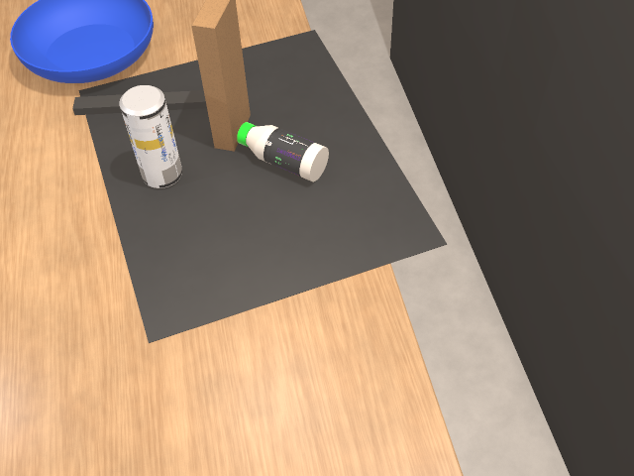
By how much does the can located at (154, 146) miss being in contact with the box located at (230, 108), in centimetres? 5.4
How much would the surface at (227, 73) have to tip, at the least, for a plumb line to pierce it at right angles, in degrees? 89
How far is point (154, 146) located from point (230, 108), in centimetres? 11.4
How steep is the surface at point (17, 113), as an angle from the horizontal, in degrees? 0
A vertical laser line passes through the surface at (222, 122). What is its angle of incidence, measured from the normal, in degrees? 90
